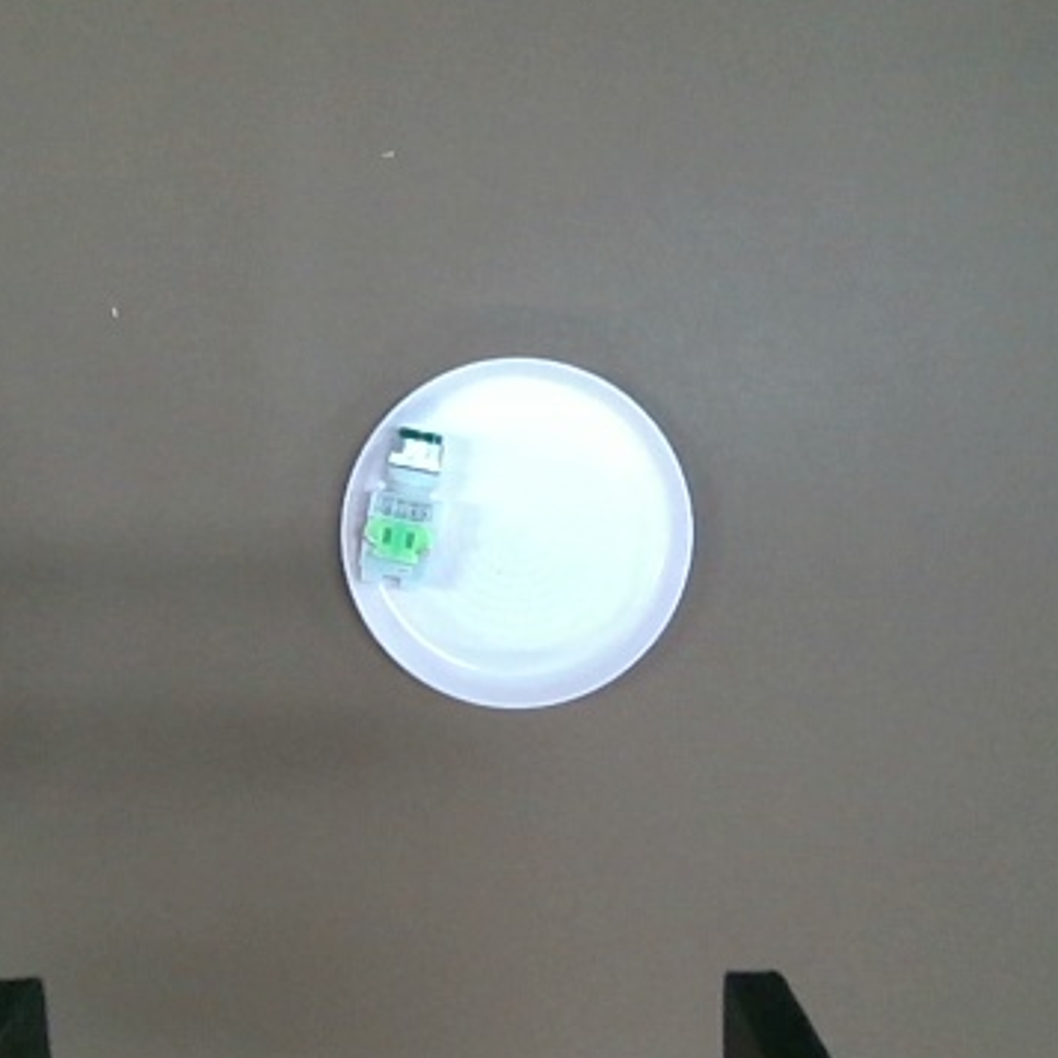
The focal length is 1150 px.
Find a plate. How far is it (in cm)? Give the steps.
Location: (558, 561)
Endpoints: (342, 533), (691, 533)
Size in the image = 691 - 342 = 349 px
Actual size: about 18.5 cm
Depth = focal length * actual size / size in the image = 1150 * 18.5 / 349 = 61.0 cm
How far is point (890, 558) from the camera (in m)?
0.620
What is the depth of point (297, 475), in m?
0.621
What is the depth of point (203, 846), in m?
0.646
